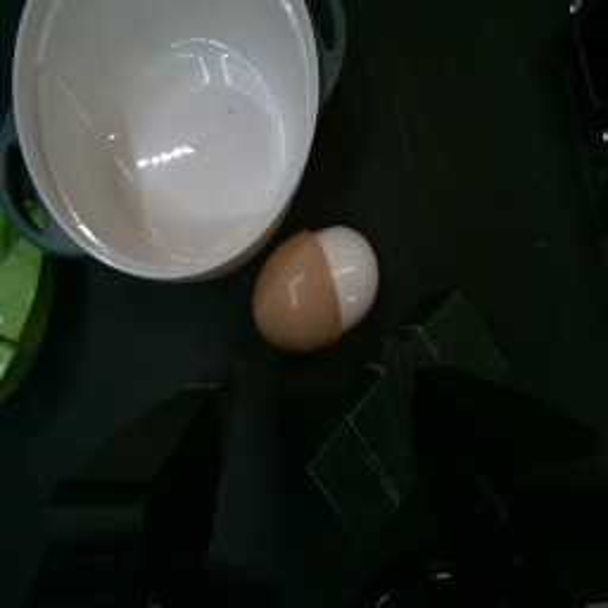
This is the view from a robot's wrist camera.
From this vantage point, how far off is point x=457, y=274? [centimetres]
20.0 cm

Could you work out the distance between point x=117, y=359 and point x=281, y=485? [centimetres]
9.7 cm

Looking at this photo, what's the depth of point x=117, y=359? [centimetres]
19.1 cm

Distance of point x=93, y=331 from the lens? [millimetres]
191 mm

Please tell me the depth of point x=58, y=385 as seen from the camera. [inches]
7.4 in

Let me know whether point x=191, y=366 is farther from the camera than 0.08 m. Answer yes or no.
Yes

